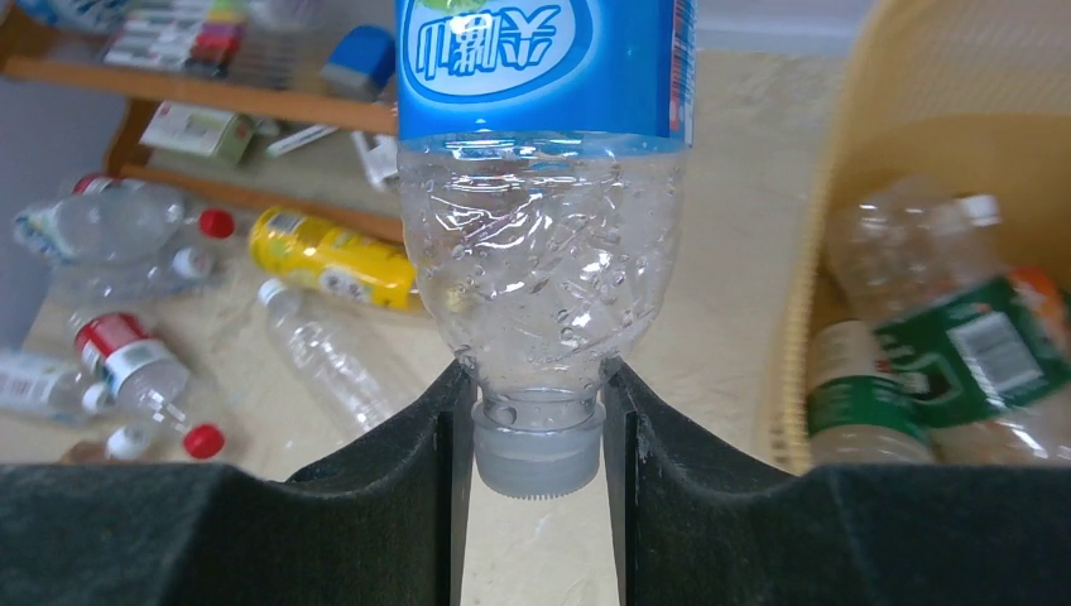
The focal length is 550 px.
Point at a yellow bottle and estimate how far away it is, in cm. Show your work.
Pixel: (329, 259)
Edges: (327, 294), (345, 229)
Size in pixels = sqrt((345 - 327)^2 + (294 - 229)^2) = 67 px
True size ≈ 6.2 cm
Depth = focal length * true size / size in pixels = 550 * 6.2 / 67 = 50.9 cm
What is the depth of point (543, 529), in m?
0.45
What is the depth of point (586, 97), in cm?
9.3
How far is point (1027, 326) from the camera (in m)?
0.24
